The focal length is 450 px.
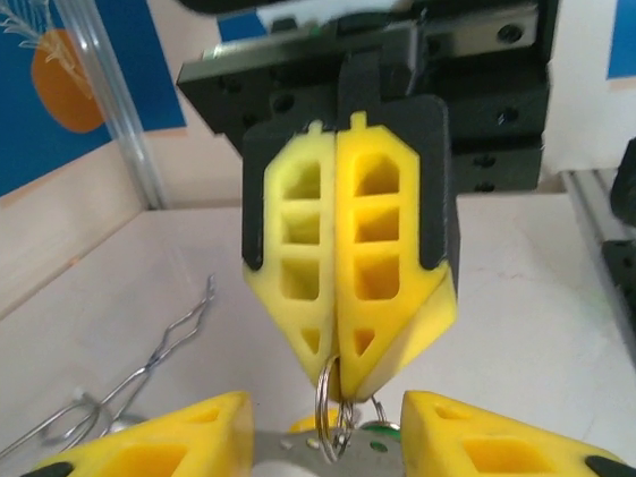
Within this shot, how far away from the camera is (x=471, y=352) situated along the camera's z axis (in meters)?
0.378

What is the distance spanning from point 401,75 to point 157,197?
849mm

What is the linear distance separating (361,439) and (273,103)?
0.294ft

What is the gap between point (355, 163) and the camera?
0.342 ft

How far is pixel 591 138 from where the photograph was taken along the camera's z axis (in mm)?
617

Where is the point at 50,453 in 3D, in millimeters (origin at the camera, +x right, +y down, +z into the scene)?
(-223, 179, 364)

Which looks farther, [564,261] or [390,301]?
[564,261]

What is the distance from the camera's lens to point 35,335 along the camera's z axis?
1.725 ft

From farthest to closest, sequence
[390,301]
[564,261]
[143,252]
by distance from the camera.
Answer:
[143,252], [564,261], [390,301]

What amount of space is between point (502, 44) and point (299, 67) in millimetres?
52

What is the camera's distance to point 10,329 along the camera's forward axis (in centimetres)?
54.9

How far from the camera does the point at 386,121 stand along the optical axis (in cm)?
10.3

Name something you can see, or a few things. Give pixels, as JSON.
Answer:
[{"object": "flat silvery tag", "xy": [296, 459]}]

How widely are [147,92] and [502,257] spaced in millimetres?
650

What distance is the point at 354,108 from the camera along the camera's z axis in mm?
106

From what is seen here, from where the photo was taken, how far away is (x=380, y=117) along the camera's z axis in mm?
104

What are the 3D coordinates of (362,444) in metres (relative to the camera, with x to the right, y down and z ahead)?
(0.011, 0.050, 0.107)

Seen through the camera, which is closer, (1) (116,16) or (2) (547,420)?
(2) (547,420)
